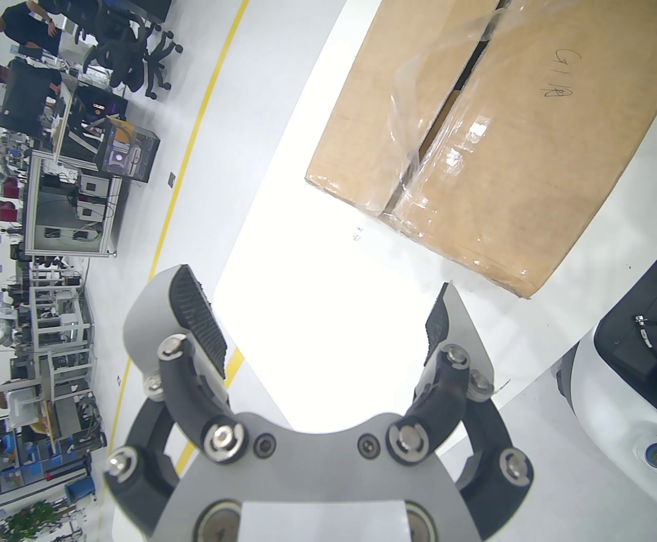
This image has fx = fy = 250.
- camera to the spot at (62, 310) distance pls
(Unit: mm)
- 3854 millimetres or so.
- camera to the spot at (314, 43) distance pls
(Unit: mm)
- 1224 millimetres or so.
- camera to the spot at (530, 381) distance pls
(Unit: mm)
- 288 millimetres or so.
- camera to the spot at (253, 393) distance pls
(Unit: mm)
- 1500 millimetres or so.
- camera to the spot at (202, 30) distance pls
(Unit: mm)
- 1888 millimetres or so.
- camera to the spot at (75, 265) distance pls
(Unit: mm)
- 4149 millimetres or so.
